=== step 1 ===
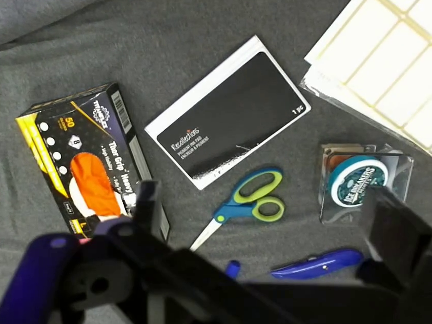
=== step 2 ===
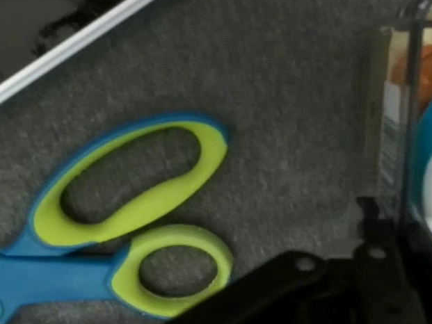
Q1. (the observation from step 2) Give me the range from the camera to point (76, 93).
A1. 20.0 cm.

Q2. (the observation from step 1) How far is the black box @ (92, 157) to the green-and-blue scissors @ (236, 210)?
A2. 22.6 cm or so.

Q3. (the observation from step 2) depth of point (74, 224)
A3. The camera is 20.6 cm from point (74, 224).

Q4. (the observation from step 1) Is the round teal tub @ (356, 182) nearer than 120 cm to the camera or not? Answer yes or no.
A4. Yes.

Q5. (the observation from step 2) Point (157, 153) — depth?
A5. The depth is 20.7 cm.

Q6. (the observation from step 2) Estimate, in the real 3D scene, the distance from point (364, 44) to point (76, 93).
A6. Just about 11.3 cm.

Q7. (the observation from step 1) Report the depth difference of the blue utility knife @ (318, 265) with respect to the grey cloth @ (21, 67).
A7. By about 10.6 cm.

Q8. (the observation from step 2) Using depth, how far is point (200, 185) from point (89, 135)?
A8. The distance is about 4.6 cm.

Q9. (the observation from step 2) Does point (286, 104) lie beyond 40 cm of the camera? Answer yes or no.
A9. No.

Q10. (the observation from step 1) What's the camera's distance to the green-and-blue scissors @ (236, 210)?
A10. 57.5 cm.

